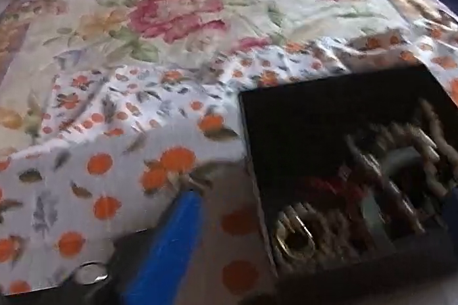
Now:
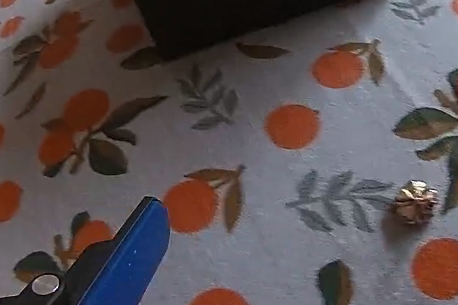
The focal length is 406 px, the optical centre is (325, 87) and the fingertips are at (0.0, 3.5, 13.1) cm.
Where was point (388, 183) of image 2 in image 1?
out of view
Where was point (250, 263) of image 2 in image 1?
out of view
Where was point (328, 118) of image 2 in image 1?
out of view
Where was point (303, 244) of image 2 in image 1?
out of view
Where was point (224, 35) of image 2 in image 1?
[339, 301]
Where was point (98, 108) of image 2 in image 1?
out of view
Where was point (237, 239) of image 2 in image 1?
out of view
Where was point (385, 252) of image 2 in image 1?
out of view
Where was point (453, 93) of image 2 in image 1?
out of view
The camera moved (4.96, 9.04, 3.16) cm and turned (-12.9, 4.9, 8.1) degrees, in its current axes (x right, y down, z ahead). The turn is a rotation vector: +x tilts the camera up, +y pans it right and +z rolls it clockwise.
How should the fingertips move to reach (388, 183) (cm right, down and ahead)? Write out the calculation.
Same point in image 1: out of view, so can't triangulate
Depth ≈ 13.9 cm
Right of the camera = (x − centre x) × depth / focal length = (388 − 325) × 13.9 / 406 = 2.2 cm
Down from the camera = (y − centre y) × depth / focal length = (183 − 87) × 13.9 / 406 = 3.3 cm
Offset = (right, down, depth) − fingertips = (2.2, 3.3, 13.9) − (0.0, 3.5, 13.1) = (2.2, -0.2, 0.8) cm
Between the fingers? maybe
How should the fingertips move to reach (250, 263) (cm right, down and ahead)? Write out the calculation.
Same point in image 1: out of view, so can't triangulate
Depth ≈ 12.2 cm
Right of the camera ≈ -2.4 cm
Down from the camera ≈ 5.7 cm
Offset = (right, down, depth) − fingertips = (-2.4, 5.7, 12.2) − (0.0, 3.5, 13.1) = (-2.4, 2.2, -0.9) cm
Between the fingers? no
